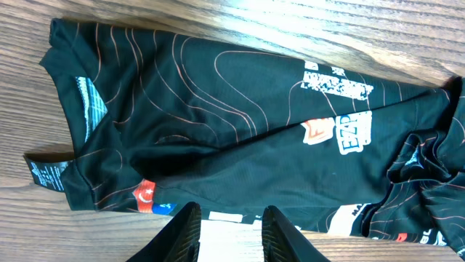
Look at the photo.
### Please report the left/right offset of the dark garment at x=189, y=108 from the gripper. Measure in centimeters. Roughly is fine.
left by 3 cm

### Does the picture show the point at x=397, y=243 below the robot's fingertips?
yes

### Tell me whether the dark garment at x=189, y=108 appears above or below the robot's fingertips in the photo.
above

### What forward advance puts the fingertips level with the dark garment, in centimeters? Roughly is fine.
~8 cm

